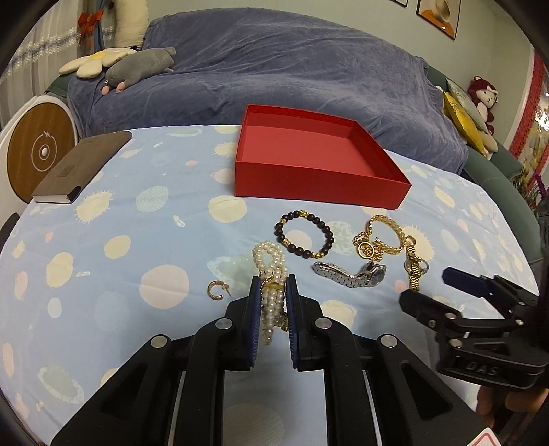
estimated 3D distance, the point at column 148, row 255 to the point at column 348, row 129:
448 mm
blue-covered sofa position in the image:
column 275, row 69
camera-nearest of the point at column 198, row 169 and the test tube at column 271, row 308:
not visible
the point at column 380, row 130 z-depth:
790 mm
